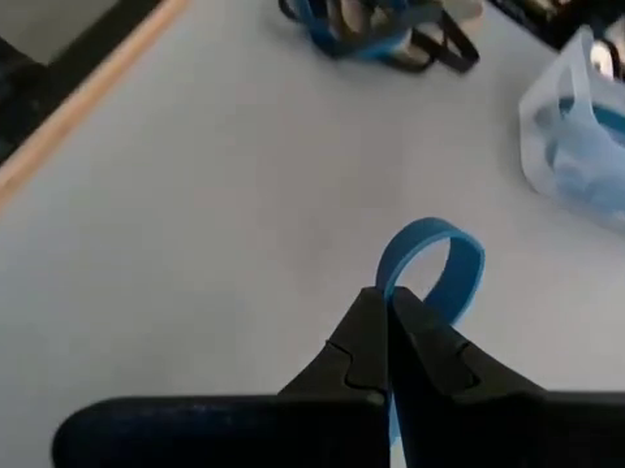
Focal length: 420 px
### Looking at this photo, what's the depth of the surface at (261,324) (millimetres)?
239 millimeters.

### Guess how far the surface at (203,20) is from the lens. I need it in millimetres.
321 millimeters.

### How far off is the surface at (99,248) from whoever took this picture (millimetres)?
229 millimeters.

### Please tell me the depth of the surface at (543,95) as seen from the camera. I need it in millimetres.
376 millimeters.

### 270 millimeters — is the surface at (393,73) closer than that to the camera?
Nope.

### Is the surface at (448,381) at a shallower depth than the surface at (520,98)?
Yep.

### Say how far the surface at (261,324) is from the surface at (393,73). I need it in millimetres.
254 millimeters.

